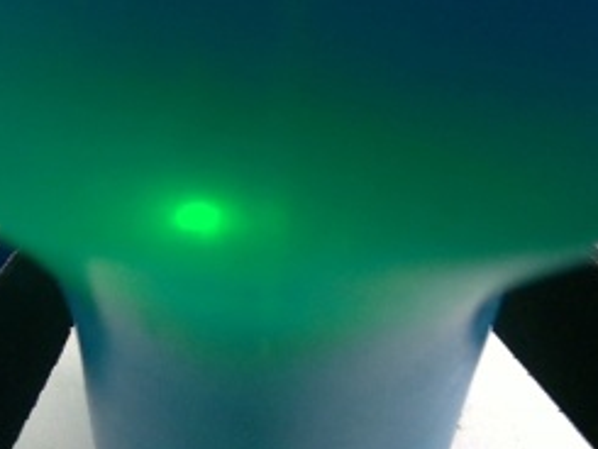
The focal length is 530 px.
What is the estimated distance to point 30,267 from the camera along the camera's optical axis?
0.262 feet

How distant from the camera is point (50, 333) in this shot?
0.09m

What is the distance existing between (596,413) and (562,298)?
0.02m

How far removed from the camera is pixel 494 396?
16.7 centimetres

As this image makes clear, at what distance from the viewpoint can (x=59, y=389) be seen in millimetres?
155

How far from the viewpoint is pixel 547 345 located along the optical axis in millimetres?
91

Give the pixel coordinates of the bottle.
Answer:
(269, 132)

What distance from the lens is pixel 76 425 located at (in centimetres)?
14.8

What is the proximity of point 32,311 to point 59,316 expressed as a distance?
11 millimetres

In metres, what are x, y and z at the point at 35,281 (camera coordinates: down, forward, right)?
(0.009, 0.081, -0.043)

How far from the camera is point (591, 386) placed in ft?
0.27

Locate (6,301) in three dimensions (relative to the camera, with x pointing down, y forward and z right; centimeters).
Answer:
(1.1, 7.2, -4.2)

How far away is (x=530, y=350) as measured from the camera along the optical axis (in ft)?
0.31
